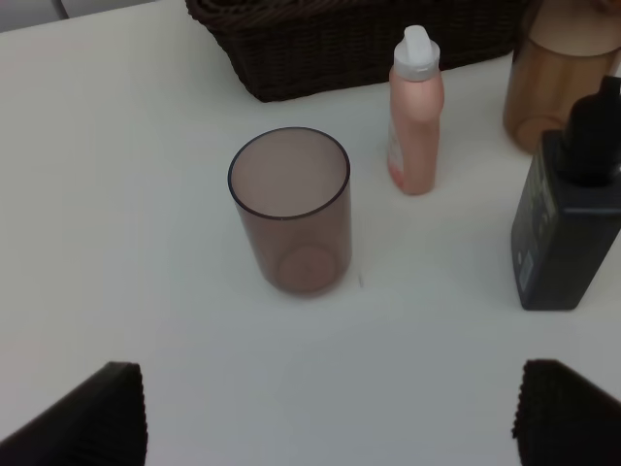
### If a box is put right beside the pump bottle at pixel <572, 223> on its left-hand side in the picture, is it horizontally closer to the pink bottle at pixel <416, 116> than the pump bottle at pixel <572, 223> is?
yes

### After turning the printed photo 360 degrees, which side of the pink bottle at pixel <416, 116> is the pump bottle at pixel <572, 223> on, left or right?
right

